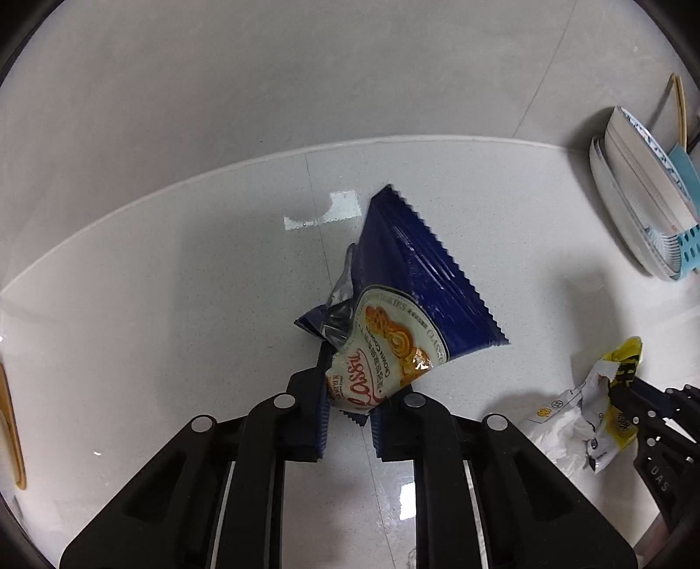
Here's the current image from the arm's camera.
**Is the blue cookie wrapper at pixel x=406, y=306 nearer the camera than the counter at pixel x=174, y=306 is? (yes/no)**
yes

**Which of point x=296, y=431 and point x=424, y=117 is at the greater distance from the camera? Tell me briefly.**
Point x=424, y=117 is further.

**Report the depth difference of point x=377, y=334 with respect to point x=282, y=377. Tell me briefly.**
Estimated -0.036 m.

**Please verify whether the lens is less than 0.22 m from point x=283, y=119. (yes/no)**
yes

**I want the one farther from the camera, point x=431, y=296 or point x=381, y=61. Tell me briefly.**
It's point x=381, y=61.

